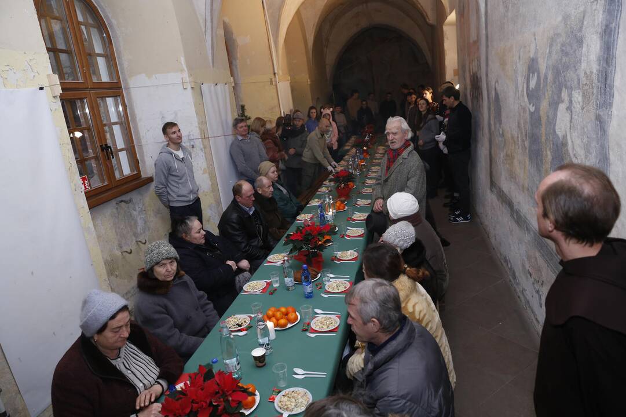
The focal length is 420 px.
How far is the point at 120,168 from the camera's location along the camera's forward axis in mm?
6281

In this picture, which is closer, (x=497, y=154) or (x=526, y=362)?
(x=526, y=362)

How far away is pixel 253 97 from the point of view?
12.4 meters

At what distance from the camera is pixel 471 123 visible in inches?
272

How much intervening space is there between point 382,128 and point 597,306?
18508 mm

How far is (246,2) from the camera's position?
11.5m

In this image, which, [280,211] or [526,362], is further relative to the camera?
[280,211]

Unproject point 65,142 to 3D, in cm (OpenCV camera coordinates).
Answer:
(-234, -63, 395)

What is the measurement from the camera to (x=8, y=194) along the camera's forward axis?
333 cm

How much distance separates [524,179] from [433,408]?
2.78 metres

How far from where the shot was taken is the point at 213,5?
774cm

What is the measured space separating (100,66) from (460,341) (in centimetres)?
607

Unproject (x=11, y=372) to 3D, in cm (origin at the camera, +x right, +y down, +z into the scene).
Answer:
(-234, 127, 324)

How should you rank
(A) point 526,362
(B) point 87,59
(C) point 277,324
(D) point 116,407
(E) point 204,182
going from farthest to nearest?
(E) point 204,182, (B) point 87,59, (A) point 526,362, (C) point 277,324, (D) point 116,407

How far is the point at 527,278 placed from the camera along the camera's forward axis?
4117 millimetres

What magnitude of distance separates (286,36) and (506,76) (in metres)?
13.3

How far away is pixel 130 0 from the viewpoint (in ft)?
20.6

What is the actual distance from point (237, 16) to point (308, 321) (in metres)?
10.7

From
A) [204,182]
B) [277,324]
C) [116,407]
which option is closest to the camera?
[116,407]

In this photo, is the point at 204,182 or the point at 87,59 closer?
the point at 87,59

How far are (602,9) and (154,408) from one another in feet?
10.8

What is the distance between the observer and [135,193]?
636 cm

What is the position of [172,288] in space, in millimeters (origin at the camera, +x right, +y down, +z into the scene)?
(-1120, 636, 3334)
